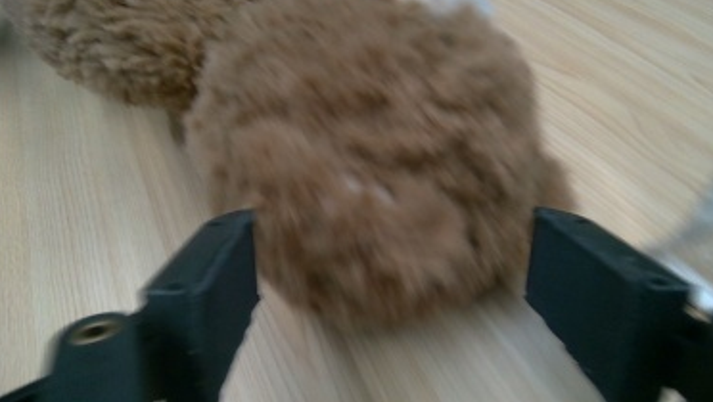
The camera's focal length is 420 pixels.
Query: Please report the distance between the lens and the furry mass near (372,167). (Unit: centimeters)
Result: 14.6 centimeters
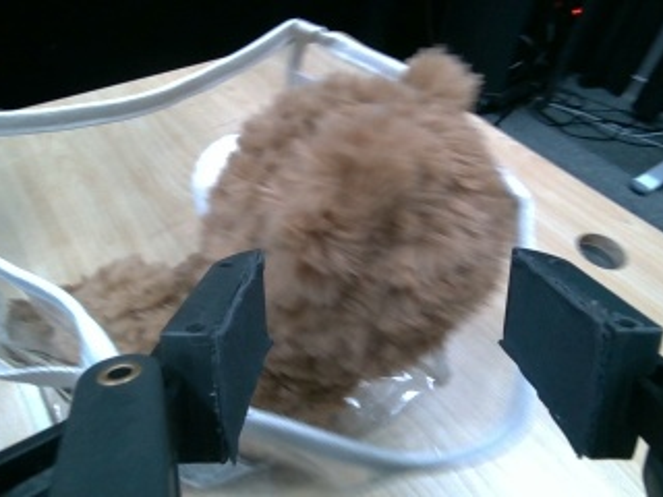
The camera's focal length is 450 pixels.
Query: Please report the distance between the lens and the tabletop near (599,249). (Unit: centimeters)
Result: 44.7 centimeters
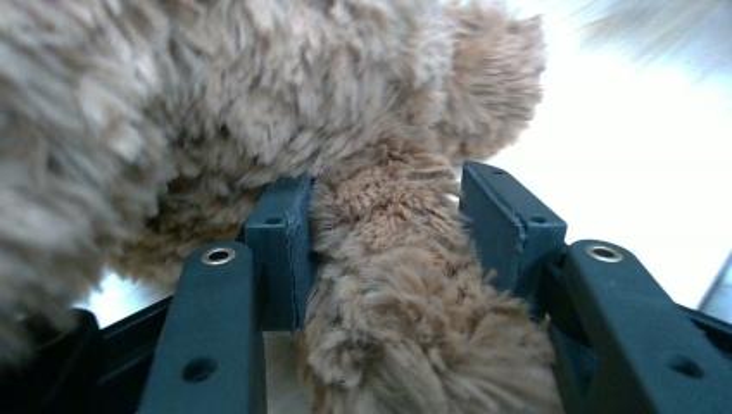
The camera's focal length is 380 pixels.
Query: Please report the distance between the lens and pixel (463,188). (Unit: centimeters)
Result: 11.0 centimeters
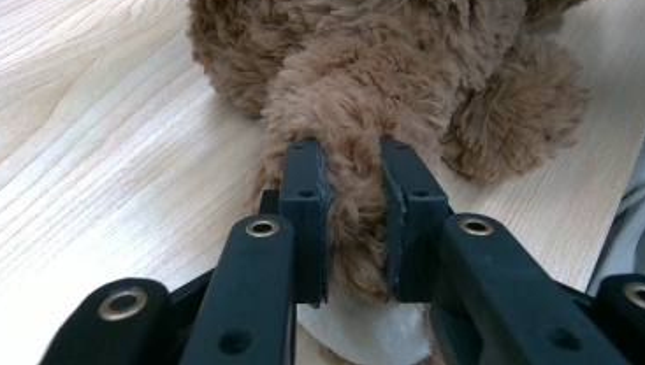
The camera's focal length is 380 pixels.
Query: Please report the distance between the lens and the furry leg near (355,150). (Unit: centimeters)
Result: 10.3 centimeters
